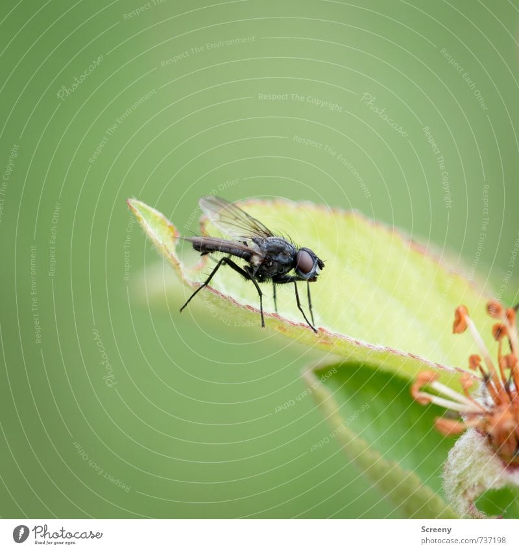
Distance of the green leaf at (348, 290) from the lens (cm)? Return JSON. Answer: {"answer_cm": 4.5}
how far away is the black fly at (255, 252) from the camera in this shot
Give it in cm. Return JSON. Answer: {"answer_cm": 4.9}
What distance separates point (111, 19) from the camera (cm)? Return JSON. Answer: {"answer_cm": 6.0}
How far away does point (24, 28) sit from the point where this was shot (cm)? Return JSON. Answer: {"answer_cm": 5.8}
Camera-to-point (273, 161) range (cm)? Return JSON. Answer: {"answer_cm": 6.0}
Say the depth of point (215, 357). Give it in cm. Return JSON. Answer: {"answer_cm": 5.7}
Say how far the black fly at (255, 252) is from the green leaf at (348, 290). Give it in cm. Return JSON. Answer: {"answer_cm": 0.6}
